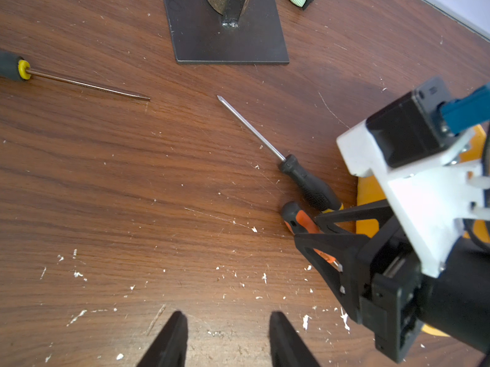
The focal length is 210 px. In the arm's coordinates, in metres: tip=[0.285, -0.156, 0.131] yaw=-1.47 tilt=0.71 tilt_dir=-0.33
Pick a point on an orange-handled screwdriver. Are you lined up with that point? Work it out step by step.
Orange-handled screwdriver: at (298, 221)
Where the gripper would land if lowered vertically: (186, 271)
Offset right in the image ~ 0.113 m
Offset up in the image ~ 0.046 m
Image right, in the arm's axes = (cos(yaw), sin(yaw)) = (cos(-1.47), sin(-1.47)) = (0.101, -0.995)
Image up, in the arm's axes = (-sin(yaw), cos(yaw)) = (0.995, 0.101)
Move = offset right * image right + offset up * image up = 0.113 * (0.101, -0.995) + 0.046 * (0.995, 0.101) = (0.057, -0.108) m
New position = tip + move = (0.285, -0.156) + (0.057, -0.108) = (0.342, -0.264) m
Length of the move = sqrt(0.057**2 + (-0.108)**2) = 0.122 m
Lined up (within 0.02 m)? 0.122 >= 0.02, so no
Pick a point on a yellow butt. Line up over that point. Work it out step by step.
Yellow butt: at (307, 186)
Where the gripper would land if lowered vertically: (186, 271)
Offset right in the image ~ 0.131 m
Offset up in the image ~ 0.083 m
Image right, in the arm's axes = (cos(yaw), sin(yaw)) = (cos(-1.47), sin(-1.47)) = (0.101, -0.995)
Image up, in the arm's axes = (-sin(yaw), cos(yaw)) = (0.995, 0.101)
Move = offset right * image right + offset up * image up = 0.131 * (0.101, -0.995) + 0.083 * (0.995, 0.101) = (0.096, -0.122) m
New position = tip + move = (0.285, -0.156) + (0.096, -0.122) = (0.381, -0.278) m
Length of the move = sqrt(0.096**2 + (-0.122)**2) = 0.155 m
Lined up before moving (within 0.02 m)? 0.155 >= 0.02, so no
